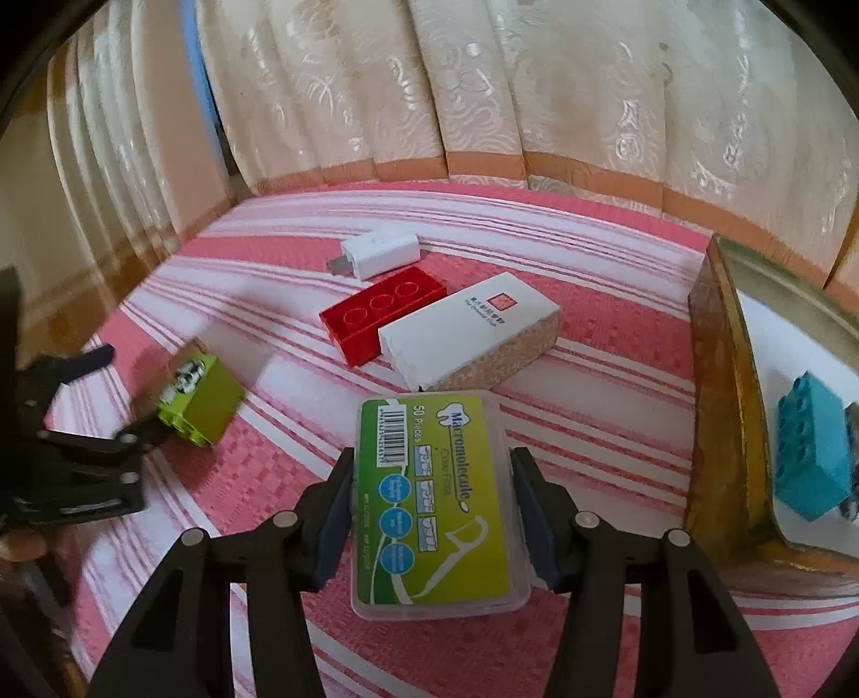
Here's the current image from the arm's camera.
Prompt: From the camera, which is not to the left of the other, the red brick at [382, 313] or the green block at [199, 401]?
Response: the red brick

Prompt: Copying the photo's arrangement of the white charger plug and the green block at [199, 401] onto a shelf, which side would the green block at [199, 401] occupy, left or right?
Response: left

